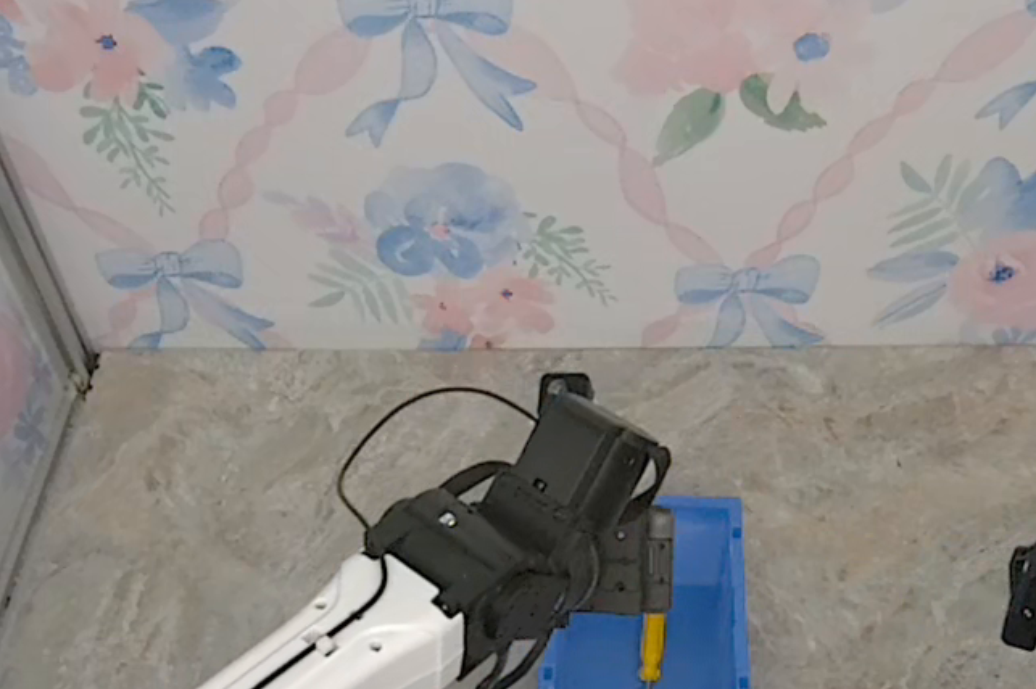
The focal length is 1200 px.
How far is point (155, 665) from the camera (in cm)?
100.8
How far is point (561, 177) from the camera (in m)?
1.105
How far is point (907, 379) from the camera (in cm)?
121.2
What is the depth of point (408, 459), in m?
1.145
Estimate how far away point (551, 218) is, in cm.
114.1
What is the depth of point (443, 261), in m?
1.172
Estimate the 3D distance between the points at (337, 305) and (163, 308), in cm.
17.9
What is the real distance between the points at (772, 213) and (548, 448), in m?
0.597
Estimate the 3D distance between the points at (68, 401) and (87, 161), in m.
0.286
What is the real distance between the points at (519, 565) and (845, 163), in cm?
67.2
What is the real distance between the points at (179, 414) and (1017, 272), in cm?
83.8
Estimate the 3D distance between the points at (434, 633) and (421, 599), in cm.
1.8
